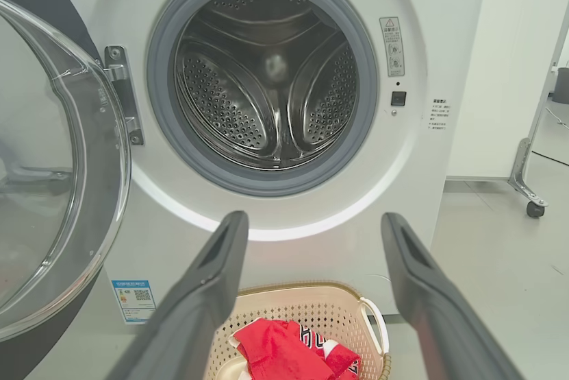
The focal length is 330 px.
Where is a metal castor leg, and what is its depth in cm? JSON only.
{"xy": [535, 209], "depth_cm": 108.5}
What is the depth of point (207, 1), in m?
0.459
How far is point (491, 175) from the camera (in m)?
1.186
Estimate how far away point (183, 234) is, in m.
0.527
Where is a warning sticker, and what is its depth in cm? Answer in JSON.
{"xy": [389, 20], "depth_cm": 41.7}
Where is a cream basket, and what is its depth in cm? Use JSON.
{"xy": [324, 305], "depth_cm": 57.9}
